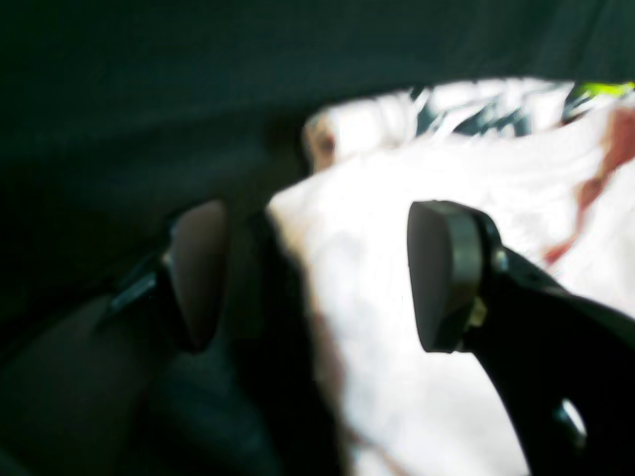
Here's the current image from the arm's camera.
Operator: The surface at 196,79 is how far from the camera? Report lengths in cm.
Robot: Roughly 17.6 centimeters.
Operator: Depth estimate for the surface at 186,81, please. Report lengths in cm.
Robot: Roughly 17.5 centimeters.
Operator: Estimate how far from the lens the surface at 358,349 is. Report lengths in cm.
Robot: Roughly 18.8 centimeters.
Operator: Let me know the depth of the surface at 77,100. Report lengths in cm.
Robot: Roughly 16.1 centimeters.
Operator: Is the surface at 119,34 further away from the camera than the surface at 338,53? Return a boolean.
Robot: False
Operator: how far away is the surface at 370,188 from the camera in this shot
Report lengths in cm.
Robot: Roughly 19.6 centimeters.
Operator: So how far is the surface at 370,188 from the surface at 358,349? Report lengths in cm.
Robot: Roughly 8.6 centimeters.
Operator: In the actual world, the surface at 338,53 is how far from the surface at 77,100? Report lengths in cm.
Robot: Roughly 12.9 centimeters.
